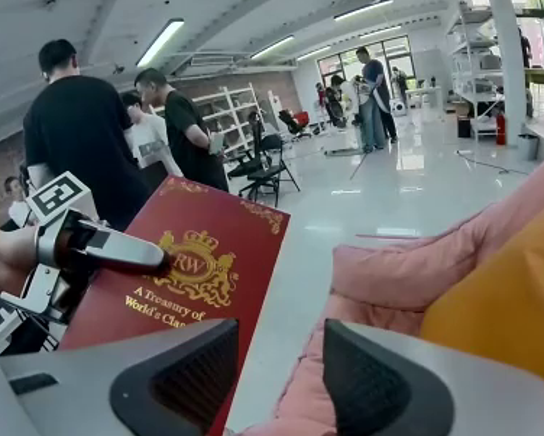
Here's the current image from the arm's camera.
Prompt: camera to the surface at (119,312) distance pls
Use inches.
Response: 6.5 inches

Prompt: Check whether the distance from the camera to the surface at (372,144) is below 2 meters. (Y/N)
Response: N

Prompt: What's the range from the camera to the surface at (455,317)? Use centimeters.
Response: 31.9 centimeters

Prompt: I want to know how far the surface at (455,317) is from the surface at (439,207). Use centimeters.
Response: 163.5 centimeters

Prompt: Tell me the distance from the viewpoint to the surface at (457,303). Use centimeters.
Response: 33.5 centimeters

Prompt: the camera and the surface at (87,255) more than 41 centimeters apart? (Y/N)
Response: N

